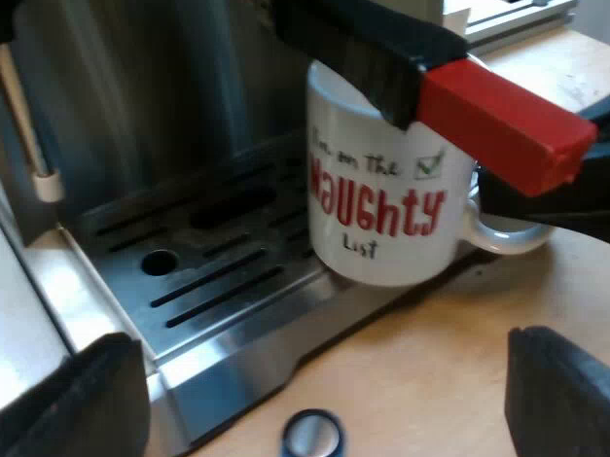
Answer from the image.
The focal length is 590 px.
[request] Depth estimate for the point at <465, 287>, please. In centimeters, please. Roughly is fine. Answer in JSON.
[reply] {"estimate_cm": 37}
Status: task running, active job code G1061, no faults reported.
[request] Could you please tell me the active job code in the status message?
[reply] G1061
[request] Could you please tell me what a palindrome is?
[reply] A palindrome is a word or phrase that reads the same forwards and backwards, such as "level".
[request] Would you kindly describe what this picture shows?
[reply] A black gripper with a red tip is at a white mug reading "I'm on the Naughty List", by a slotted metal drip tray on a light brown surface.
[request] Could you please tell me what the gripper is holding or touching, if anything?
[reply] A white mug, it appears
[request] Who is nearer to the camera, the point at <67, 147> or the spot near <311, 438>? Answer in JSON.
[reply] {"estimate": "spot near <311, 438>"}
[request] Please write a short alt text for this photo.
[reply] A white mug with printed lettering beside a black and red gripper at a metal drip tray.
